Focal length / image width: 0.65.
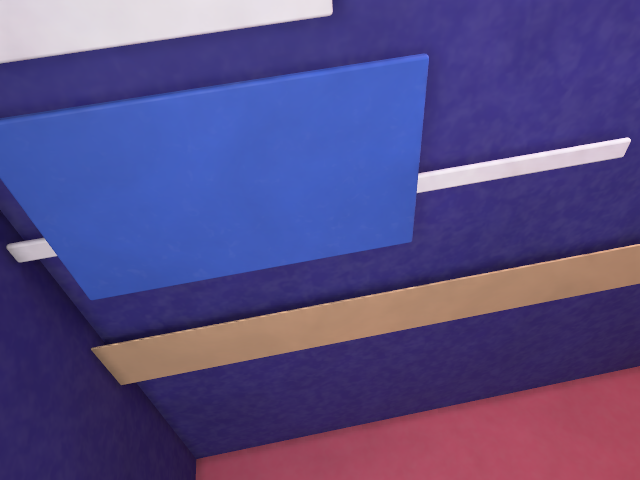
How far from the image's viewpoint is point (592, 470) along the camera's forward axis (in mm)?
2023

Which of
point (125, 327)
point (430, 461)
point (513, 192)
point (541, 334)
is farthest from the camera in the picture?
point (430, 461)

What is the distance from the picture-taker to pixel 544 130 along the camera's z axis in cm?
116.1

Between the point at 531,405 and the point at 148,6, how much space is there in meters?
2.469

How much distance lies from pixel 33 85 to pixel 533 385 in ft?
8.303

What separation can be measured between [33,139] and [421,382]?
6.057 feet

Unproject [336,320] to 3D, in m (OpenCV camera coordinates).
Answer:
(0.057, 0.280, 1.468)

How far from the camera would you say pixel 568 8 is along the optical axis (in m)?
0.945

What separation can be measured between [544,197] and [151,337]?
1.335m

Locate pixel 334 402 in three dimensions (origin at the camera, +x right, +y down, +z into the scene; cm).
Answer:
(7.0, 78.8, 204.4)

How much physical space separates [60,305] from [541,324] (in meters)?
1.866

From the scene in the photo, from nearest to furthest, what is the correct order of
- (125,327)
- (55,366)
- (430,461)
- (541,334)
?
(55,366) → (125,327) → (541,334) → (430,461)

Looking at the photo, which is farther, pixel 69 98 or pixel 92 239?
pixel 92 239

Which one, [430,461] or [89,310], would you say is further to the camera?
[430,461]

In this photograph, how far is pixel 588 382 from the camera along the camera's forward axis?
7.654ft

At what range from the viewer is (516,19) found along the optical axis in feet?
3.089

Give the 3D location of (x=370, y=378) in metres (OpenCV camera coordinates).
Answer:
(0.233, 0.638, 1.943)

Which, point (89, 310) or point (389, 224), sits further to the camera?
point (89, 310)

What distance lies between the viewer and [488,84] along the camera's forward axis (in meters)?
1.038

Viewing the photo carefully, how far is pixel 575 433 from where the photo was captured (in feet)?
7.049

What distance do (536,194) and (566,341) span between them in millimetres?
1070

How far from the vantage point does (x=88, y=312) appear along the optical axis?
1339 millimetres

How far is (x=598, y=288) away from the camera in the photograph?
161.5 cm
